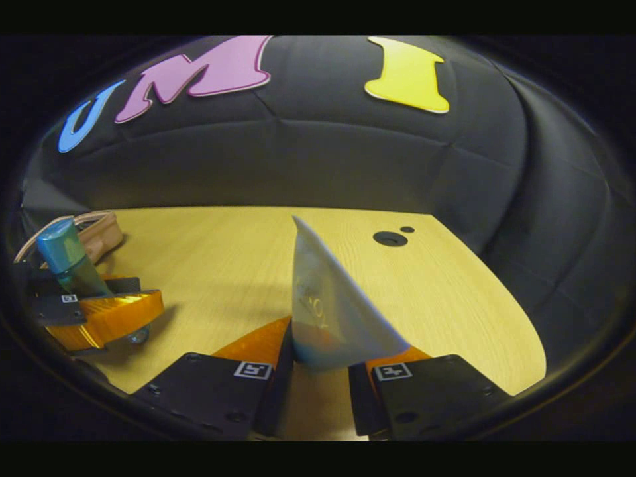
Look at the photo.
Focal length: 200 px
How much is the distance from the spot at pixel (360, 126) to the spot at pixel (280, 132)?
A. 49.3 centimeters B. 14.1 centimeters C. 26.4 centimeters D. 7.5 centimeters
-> B
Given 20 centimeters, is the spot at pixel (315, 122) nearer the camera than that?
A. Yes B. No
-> B
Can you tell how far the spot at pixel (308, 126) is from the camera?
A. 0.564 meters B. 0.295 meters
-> B
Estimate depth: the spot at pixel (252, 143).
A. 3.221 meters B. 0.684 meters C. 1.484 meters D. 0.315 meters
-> D
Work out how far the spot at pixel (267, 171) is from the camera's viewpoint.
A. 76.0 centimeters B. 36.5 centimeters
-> B
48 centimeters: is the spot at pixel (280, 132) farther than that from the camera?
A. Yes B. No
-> B
